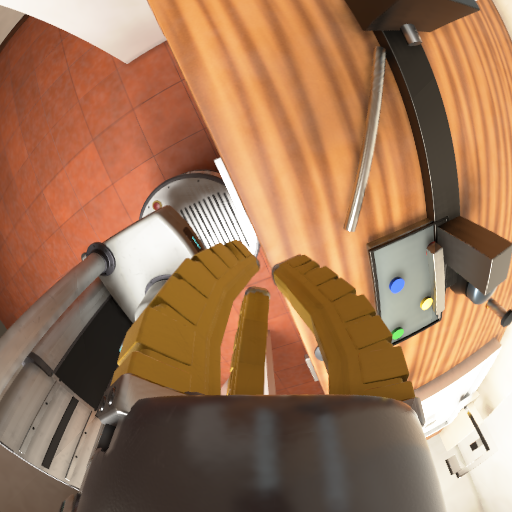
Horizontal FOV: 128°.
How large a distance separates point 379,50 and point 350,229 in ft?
0.758

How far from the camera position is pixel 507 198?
0.242 metres

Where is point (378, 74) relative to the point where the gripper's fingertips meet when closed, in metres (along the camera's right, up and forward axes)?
(0.136, 0.220, 0.040)

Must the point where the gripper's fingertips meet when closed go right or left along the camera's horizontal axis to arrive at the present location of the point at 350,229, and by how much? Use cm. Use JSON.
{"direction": "right", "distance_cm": 10.9}

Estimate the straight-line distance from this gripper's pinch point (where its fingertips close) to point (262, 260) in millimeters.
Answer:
1160

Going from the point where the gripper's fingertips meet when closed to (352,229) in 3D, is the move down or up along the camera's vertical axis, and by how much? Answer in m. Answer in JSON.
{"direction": "up", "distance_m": 0.045}

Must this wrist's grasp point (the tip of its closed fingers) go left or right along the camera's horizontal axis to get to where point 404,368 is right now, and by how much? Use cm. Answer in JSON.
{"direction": "right", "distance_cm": 4.0}

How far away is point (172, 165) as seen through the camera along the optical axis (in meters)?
1.055

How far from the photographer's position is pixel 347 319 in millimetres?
77

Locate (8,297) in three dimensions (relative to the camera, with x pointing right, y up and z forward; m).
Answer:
(-2.795, -0.469, 1.449)

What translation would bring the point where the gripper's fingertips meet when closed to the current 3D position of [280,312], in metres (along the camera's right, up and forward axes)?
(0.156, -0.356, 1.324)

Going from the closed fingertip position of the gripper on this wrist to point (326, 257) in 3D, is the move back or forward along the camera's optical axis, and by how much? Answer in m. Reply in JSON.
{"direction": "forward", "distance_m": 0.154}

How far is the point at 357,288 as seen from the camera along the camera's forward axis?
312 mm

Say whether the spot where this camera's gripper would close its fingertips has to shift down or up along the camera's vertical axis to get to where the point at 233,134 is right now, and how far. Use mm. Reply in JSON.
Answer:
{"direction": "up", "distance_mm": 146}

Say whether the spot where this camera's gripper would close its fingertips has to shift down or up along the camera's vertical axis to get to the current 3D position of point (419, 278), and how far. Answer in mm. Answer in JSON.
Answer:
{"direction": "down", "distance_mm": 21}

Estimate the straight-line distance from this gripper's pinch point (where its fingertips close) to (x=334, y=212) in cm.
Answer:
17.1

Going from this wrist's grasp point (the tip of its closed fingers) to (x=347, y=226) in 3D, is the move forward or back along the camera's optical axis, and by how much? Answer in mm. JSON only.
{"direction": "forward", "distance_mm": 123}

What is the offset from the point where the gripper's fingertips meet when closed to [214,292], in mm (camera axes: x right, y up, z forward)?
(-18, 1, -57)
